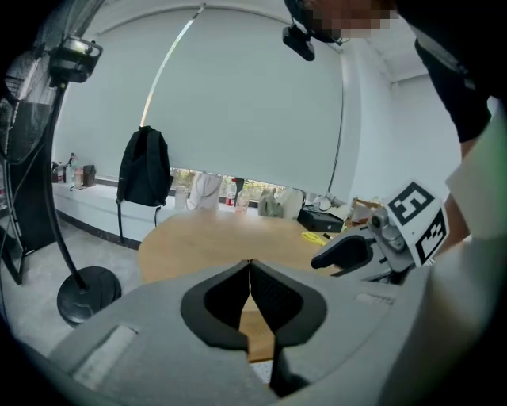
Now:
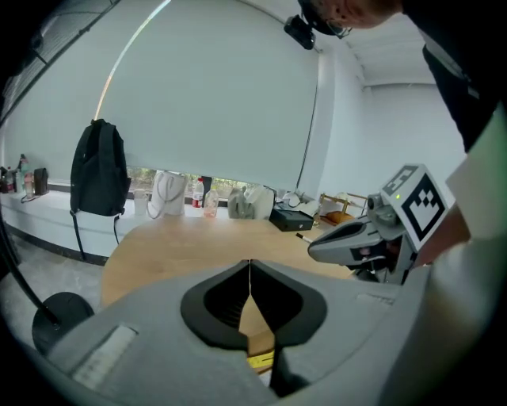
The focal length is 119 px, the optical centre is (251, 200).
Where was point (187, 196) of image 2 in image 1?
[221, 195]
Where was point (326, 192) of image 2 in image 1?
[359, 196]
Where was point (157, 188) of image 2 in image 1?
[195, 186]
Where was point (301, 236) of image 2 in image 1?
[328, 237]
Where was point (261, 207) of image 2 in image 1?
[290, 207]
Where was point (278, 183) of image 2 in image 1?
[309, 186]
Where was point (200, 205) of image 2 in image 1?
[232, 204]
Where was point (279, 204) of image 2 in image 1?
[309, 206]
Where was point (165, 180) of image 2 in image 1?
[203, 179]
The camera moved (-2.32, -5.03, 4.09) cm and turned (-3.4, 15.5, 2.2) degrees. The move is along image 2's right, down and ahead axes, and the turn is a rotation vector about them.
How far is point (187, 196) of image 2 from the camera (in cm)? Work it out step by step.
In image 1: (221, 195)
Lens distortion: small
Without the rotation = (221, 195) rotated by (3.4, -15.5, -2.2) degrees = (183, 189)
Disparity in y = 189 - 196 = -7 px, too small to triangulate
Estimated depth ≈ 85.4 cm
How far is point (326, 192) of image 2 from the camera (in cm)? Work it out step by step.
In image 1: (359, 196)
Lens distortion: too large to triangulate
Estimated depth ≈ 112.9 cm
